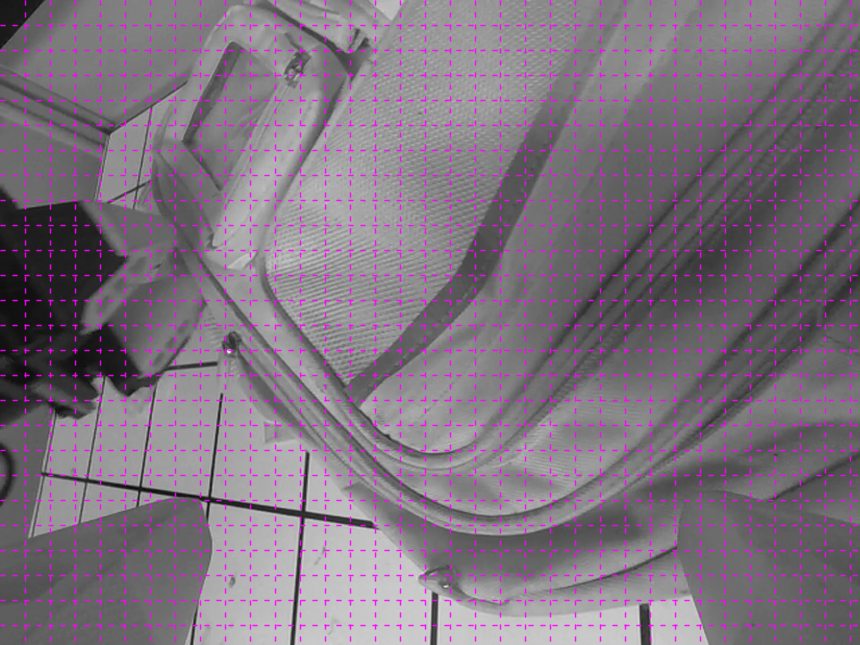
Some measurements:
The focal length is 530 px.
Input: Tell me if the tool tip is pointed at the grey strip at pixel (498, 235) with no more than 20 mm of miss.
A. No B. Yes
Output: A
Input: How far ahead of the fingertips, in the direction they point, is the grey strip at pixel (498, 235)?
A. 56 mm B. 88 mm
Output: B
